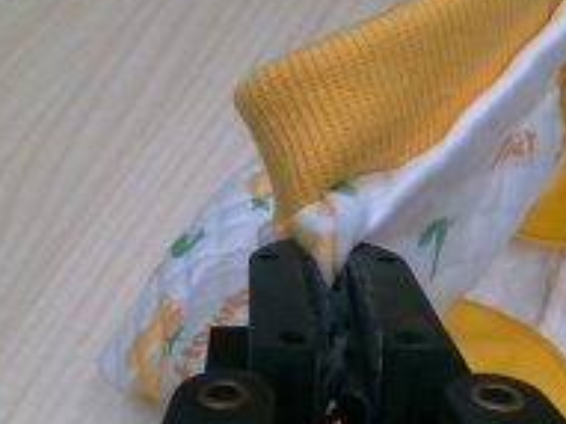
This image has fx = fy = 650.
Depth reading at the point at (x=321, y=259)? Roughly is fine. About 4 inches
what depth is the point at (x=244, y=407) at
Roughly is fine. About 3 inches
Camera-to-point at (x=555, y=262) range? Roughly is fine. About 9 inches
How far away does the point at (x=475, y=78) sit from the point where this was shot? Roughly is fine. About 5 inches
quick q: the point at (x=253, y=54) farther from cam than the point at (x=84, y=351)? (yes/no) Yes
